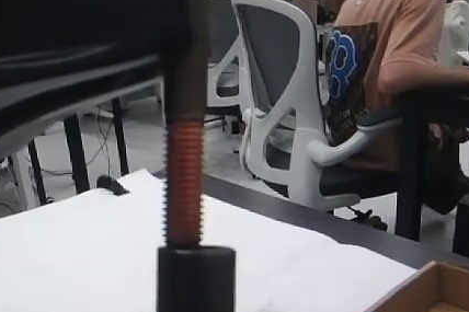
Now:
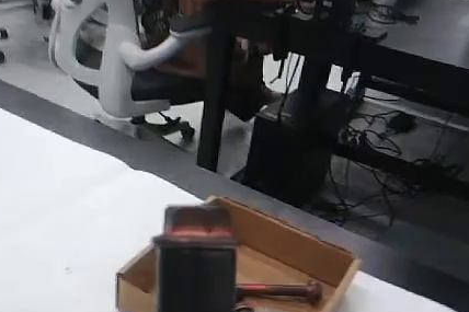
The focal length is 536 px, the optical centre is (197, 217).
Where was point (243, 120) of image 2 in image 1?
[442, 213]
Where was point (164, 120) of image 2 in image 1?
[354, 215]
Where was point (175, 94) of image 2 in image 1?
[365, 188]
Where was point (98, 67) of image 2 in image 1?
[287, 167]
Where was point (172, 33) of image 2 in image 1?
[360, 128]
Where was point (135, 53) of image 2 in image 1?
[323, 150]
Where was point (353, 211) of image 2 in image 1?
out of view
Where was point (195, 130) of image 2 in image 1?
[388, 224]
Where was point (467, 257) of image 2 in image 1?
out of view
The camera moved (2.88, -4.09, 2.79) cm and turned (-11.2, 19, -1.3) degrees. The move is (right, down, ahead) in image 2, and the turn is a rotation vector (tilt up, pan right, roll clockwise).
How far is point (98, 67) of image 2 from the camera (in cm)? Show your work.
In image 1: (287, 167)
Lens distortion: small
Without the rotation = (287, 167) rotated by (11.2, -19, 1.3) degrees = (109, 57)
Parallax in x = 109 - 98 = 11 px
Pixels from centre = 109 - 197 = -88 px
Depth = (focal length · move right - pixels from centre · move ahead) / parallax = (536 · 2.88 - (-88) · 2.79) / 11 = (1543.68 - (-245.52)) / 11 = 1789.2 / 11 = 162.7 cm
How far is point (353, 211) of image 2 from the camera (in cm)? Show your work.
In image 1: out of view, so can't triangulate
Depth by eye ≈ 199.5 cm
